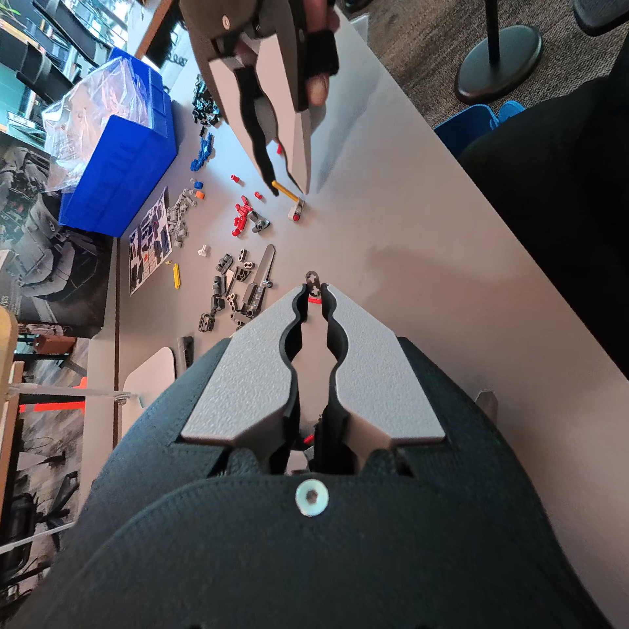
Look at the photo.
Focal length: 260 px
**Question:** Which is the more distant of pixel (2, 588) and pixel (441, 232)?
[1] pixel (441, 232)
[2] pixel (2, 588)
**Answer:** 2

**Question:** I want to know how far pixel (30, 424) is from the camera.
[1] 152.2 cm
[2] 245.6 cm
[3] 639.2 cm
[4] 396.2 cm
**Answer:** 4

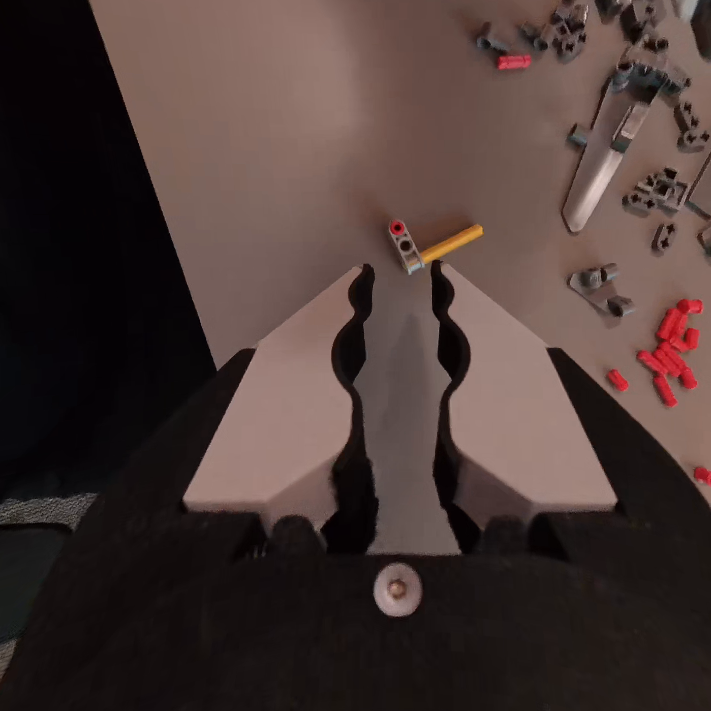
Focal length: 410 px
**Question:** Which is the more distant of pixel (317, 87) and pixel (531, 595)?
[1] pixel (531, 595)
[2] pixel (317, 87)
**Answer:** 2

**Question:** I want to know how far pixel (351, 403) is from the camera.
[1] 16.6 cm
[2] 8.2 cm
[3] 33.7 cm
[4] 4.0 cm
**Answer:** 2

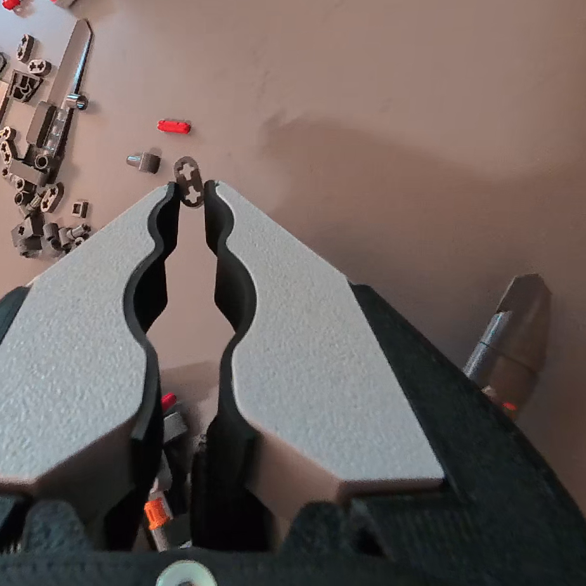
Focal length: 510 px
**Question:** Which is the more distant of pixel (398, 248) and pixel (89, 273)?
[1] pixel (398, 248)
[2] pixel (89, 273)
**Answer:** 1

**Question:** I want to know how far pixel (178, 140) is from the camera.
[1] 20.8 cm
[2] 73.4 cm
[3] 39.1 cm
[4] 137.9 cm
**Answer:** 1

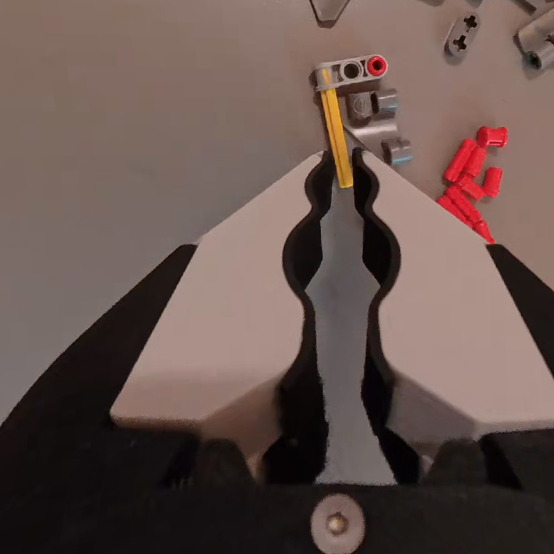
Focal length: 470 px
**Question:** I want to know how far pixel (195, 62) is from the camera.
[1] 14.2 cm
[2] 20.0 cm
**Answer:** 1

